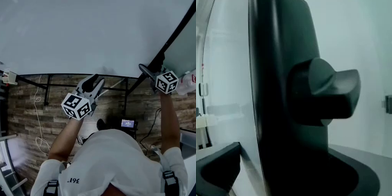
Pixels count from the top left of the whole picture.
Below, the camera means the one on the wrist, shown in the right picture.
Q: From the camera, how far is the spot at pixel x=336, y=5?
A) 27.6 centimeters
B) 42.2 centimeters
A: B
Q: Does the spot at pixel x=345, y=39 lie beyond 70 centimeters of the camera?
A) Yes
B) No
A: B
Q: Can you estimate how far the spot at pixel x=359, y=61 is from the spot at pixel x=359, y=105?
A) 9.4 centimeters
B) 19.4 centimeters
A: B
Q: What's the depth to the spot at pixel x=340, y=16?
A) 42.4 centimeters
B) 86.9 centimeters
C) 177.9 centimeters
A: A
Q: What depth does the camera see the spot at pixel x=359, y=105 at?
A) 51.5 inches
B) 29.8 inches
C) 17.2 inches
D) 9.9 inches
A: C
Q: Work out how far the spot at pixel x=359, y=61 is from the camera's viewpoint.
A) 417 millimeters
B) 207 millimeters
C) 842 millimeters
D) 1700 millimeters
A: A
